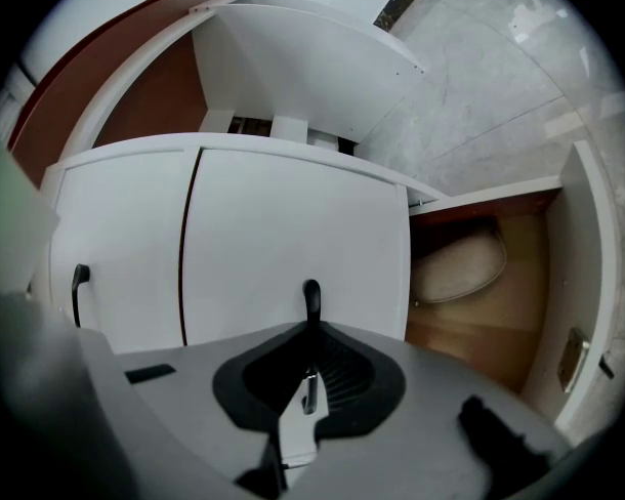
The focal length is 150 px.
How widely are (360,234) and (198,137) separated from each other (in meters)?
0.147

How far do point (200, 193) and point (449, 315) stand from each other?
13.60 inches

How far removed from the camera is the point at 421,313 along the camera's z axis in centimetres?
24.0

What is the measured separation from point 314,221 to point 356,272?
0.165 feet

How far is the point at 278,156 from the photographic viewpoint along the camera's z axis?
0.103 m

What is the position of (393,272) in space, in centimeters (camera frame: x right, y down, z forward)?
(7.3, 2.0, 12.9)

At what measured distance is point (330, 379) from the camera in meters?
0.082

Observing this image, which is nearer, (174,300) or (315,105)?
(174,300)

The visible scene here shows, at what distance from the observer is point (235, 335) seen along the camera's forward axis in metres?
0.089

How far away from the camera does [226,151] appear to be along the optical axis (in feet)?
0.301

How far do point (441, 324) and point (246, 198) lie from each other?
323mm

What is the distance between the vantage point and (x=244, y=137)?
9.5 centimetres

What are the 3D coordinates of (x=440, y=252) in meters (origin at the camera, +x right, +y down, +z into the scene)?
(0.186, 0.005, 0.188)

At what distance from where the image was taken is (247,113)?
49.0cm

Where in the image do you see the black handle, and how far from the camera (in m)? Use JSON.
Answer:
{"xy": [311, 298], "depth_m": 0.105}

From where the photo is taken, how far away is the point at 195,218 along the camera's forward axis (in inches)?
3.34

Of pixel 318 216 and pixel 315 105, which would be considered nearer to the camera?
pixel 318 216

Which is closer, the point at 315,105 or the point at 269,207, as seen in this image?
the point at 269,207
